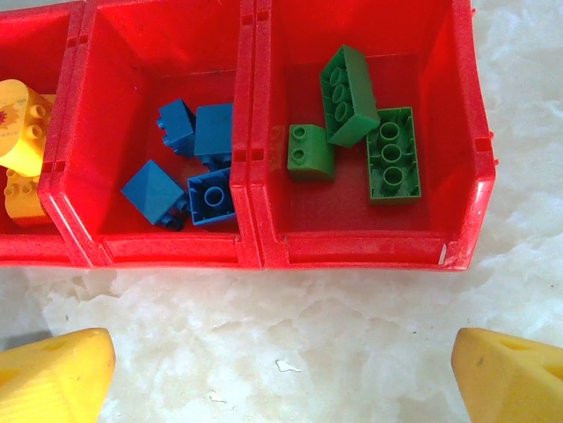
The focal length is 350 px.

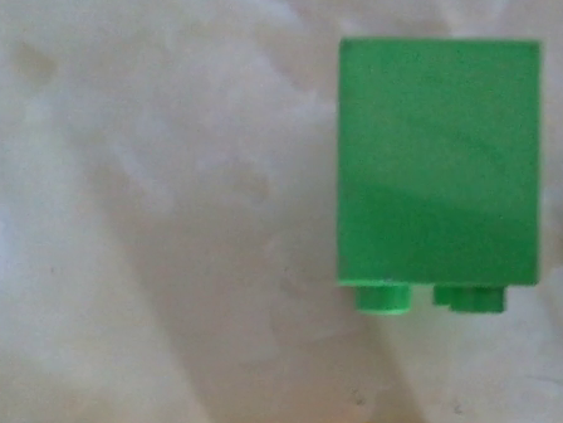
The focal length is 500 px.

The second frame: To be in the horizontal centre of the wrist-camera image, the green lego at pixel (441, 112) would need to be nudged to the left.
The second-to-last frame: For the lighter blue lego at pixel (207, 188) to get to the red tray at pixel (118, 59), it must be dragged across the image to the left.
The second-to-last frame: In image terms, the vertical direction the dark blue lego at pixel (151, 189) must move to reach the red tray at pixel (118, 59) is up.
